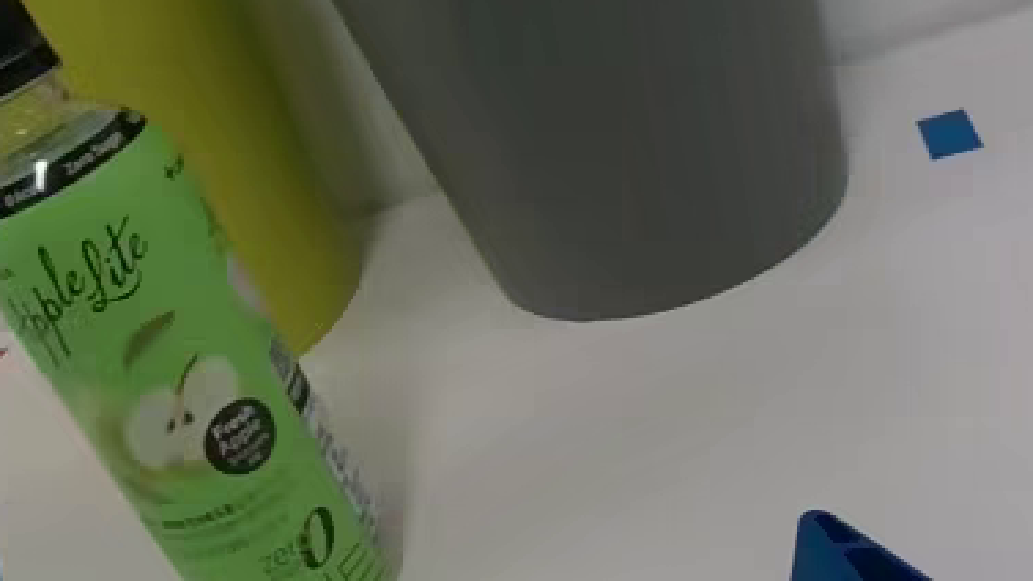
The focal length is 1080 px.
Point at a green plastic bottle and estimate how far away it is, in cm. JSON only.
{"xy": [102, 250], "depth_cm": 26.9}
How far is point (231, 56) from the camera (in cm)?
46.6
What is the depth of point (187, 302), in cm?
28.2
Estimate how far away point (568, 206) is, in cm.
39.6
